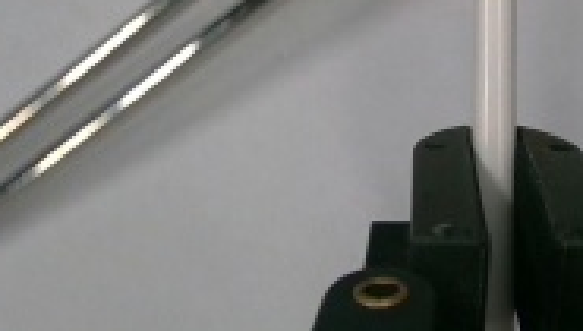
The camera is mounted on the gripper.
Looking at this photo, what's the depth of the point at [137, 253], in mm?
About 160 millimetres from the camera.
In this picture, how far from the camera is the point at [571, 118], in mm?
It's roughly 146 millimetres from the lens.
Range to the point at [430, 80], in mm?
159 millimetres.
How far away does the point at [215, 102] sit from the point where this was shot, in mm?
171 millimetres from the camera.
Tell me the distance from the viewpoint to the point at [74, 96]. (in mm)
178 millimetres, roughly.
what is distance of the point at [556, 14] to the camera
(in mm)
The camera is 157 millimetres from the point at [556, 14].
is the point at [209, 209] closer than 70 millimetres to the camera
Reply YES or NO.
NO.
